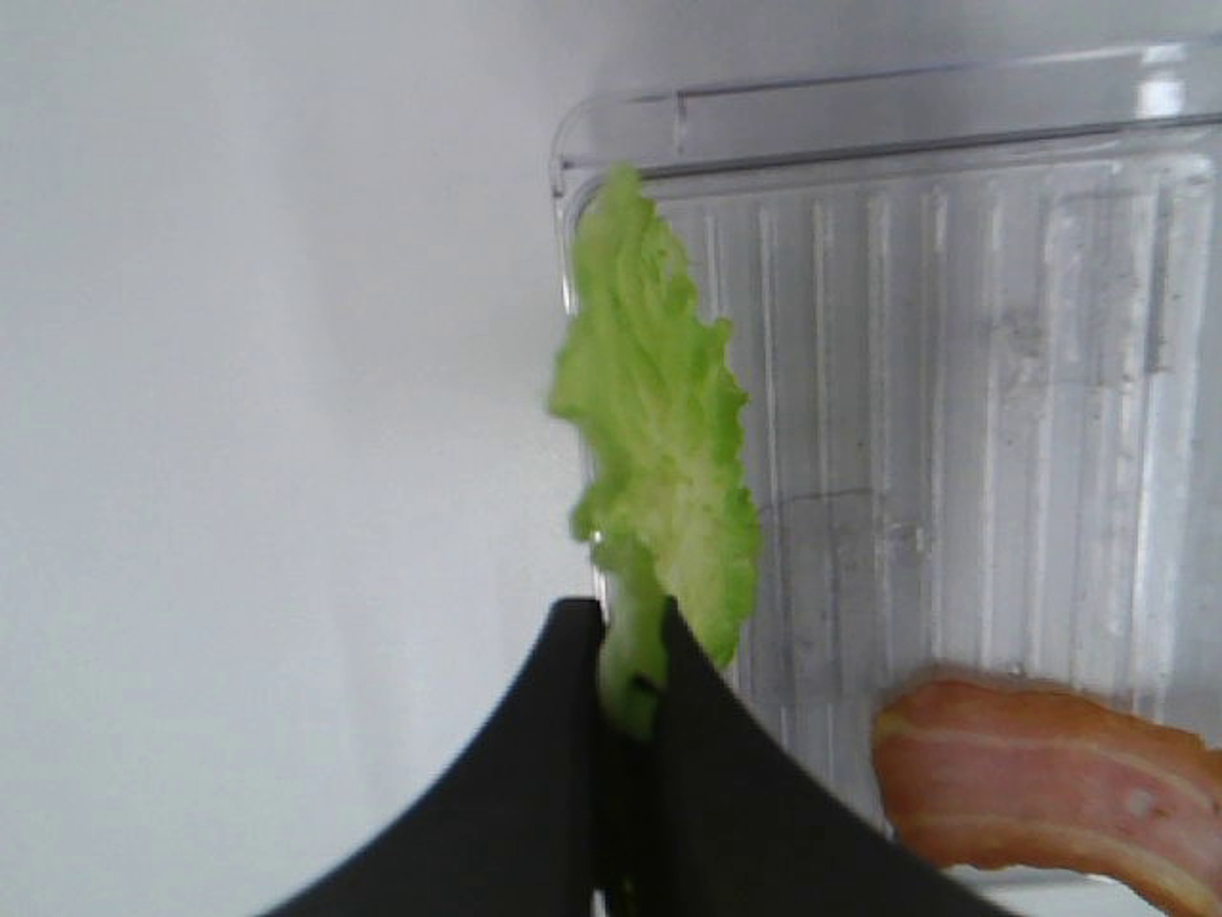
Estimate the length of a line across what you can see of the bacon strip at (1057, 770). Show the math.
True span: about 4.3 cm
Edges: (1037, 866), (1074, 696)
Apparent span = sqrt((1074 - 1037)^2 + (866 - 696)^2) = 174 px
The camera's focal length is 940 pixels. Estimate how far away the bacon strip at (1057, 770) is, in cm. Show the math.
Depth = focal length * true span / apparent span = 940 * 4.3 / 174 = 23.2 cm
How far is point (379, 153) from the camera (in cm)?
19.6
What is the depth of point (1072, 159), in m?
0.192
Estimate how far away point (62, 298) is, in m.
0.207
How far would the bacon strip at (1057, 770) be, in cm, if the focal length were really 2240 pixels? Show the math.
Depth = focal length * true span / apparent span = 2240 * 4.3 / 174 = 55.4 cm
